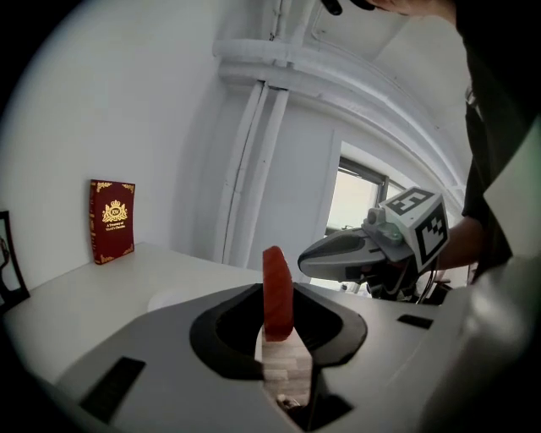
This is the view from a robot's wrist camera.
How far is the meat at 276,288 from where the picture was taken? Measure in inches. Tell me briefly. From the viewpoint of this photo, the meat at 276,288 is 3 inches away.
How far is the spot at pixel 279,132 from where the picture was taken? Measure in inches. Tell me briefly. From the viewpoint of this photo, the spot at pixel 279,132 is 37 inches away.
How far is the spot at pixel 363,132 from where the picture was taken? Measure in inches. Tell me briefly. From the viewpoint of this photo, the spot at pixel 363,132 is 38 inches away.
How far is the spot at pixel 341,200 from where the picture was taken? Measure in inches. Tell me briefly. From the viewpoint of this photo, the spot at pixel 341,200 is 53 inches away.
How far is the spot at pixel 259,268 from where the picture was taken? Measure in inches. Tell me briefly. From the viewpoint of this photo, the spot at pixel 259,268 is 42 inches away.
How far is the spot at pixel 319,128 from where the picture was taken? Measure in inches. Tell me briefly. From the viewpoint of this photo, the spot at pixel 319,128 is 38 inches away.
